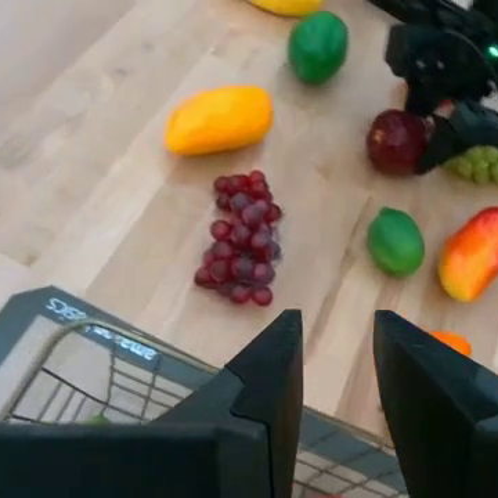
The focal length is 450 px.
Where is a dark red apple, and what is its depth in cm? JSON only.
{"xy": [399, 129], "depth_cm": 46.5}
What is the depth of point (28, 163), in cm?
39.1
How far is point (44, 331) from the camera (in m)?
0.34
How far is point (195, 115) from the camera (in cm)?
40.6
